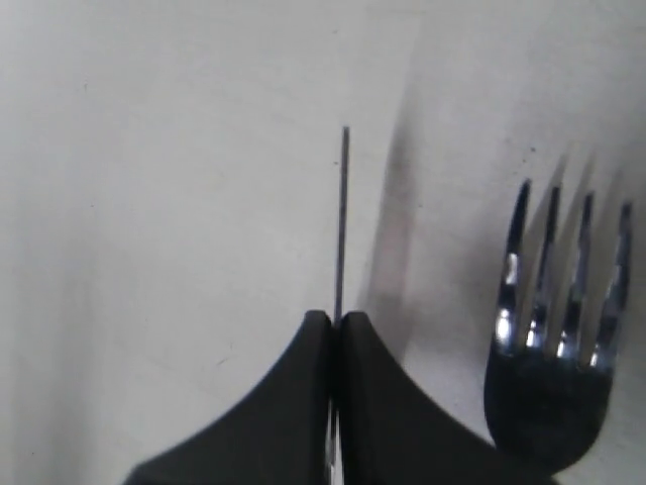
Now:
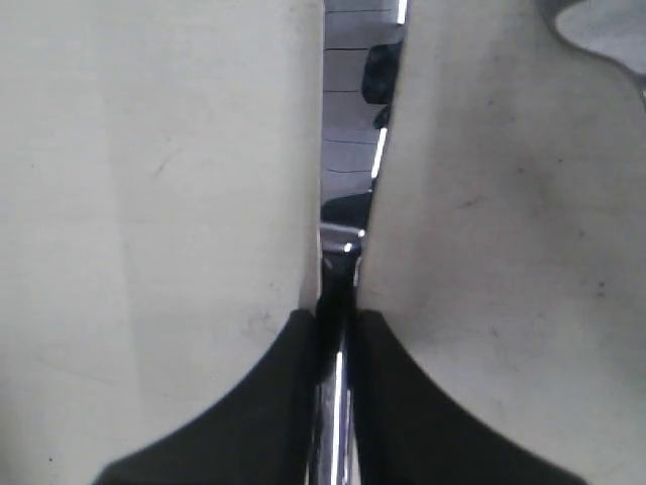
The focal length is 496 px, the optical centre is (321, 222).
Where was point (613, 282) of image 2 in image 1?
out of view
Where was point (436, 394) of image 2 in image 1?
on the gripper
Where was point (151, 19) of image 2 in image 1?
[238, 271]
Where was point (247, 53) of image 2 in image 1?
[290, 318]
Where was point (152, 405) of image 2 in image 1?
out of view
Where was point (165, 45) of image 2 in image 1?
[242, 290]
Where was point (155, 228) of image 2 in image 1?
[206, 396]
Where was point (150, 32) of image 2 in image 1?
[235, 278]
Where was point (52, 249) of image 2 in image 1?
[142, 376]
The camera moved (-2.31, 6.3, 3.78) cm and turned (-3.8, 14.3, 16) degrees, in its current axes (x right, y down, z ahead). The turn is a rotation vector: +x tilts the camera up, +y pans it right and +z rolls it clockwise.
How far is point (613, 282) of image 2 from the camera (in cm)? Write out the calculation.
Match in image 1: out of view, so can't triangulate
Depth ~ 10.6 cm
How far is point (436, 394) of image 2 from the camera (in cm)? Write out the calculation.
Match in image 1: it moves with the camera, so can't triangulate
Depth ~ 8.2 cm
